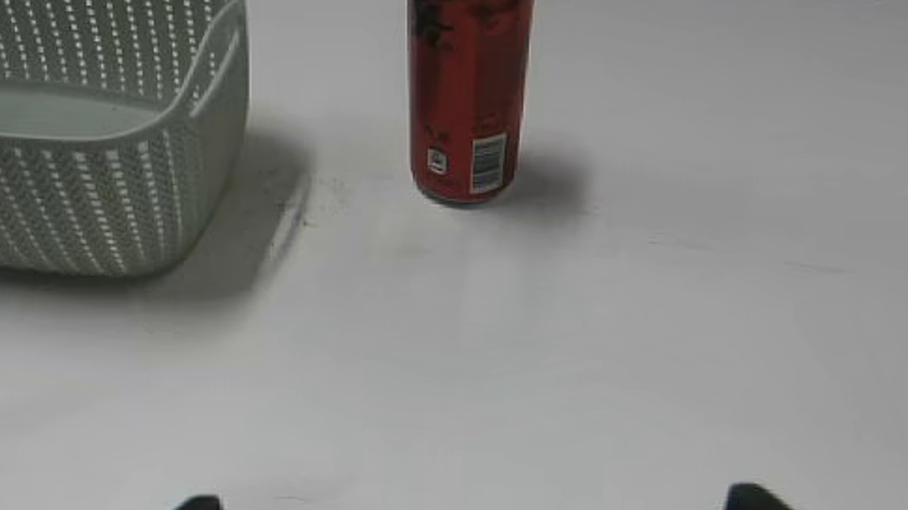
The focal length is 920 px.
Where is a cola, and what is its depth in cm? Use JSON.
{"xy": [475, 75], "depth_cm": 40.4}
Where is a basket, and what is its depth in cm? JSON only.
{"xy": [72, 122], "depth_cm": 48.7}
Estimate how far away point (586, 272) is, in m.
0.437
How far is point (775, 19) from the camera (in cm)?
58.6
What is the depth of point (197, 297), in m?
0.417
